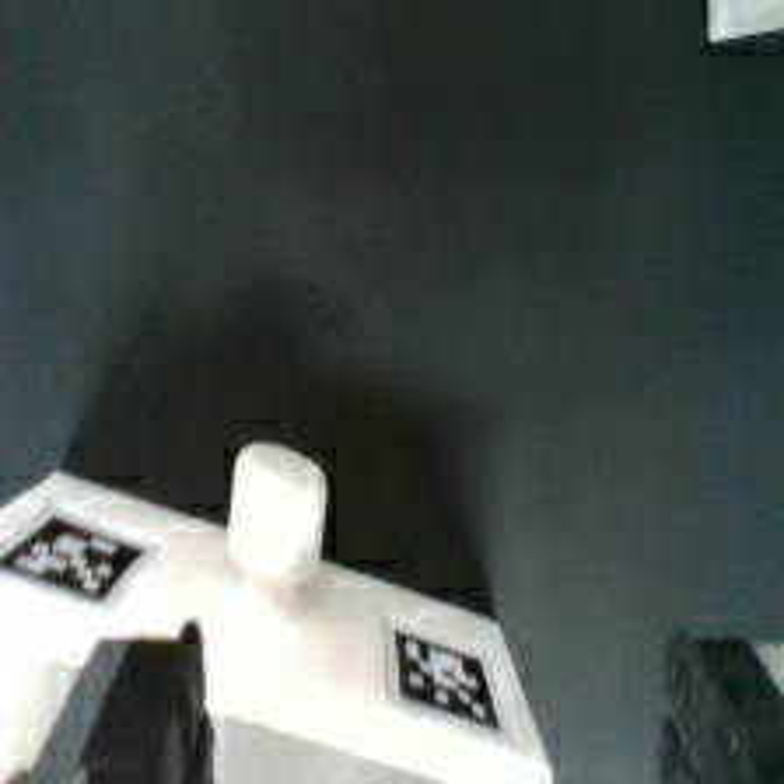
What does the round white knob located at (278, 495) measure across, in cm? 1.8
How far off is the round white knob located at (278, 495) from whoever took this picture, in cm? 10.9
